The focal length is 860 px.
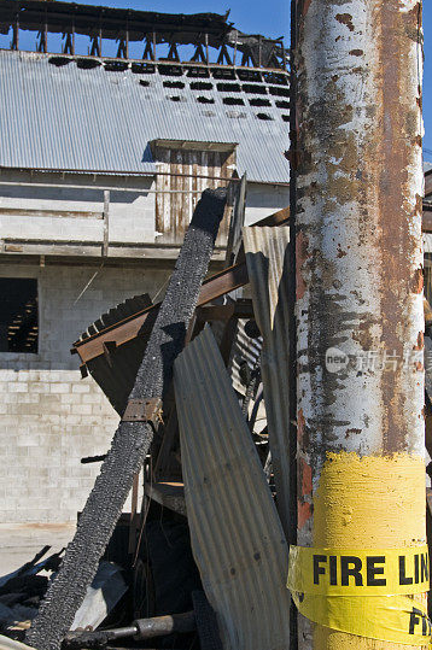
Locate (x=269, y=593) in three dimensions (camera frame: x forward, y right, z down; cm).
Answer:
(511, 32, 161)

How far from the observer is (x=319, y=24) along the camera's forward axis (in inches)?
75.8

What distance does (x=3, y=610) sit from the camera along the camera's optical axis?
632 centimetres

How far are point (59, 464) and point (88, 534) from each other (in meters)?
10.5

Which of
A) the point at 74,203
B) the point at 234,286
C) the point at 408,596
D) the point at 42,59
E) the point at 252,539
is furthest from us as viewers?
the point at 42,59

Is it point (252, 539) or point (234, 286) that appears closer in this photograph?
point (252, 539)

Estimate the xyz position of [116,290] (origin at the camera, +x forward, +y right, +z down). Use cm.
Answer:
(1692, -196, -69)

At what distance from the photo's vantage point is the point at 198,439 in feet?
19.9

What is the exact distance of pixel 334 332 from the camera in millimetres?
1849

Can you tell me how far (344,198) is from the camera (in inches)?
73.4

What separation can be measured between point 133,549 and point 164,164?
12.8 m

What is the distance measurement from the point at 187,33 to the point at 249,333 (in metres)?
18.7

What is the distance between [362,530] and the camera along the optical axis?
180 cm

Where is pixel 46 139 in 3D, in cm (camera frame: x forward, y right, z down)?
(1826, -358, -392)

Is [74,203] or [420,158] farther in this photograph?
[74,203]

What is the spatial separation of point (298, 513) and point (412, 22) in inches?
43.8

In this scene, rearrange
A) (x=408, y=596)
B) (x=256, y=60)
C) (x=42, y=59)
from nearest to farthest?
(x=408, y=596), (x=42, y=59), (x=256, y=60)

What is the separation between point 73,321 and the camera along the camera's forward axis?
16.6 meters

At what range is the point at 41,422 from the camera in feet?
52.7

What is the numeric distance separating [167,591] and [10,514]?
1000 centimetres

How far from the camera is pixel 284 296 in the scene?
19.8 feet

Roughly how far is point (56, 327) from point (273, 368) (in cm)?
1138

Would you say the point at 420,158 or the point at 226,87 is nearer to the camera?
the point at 420,158
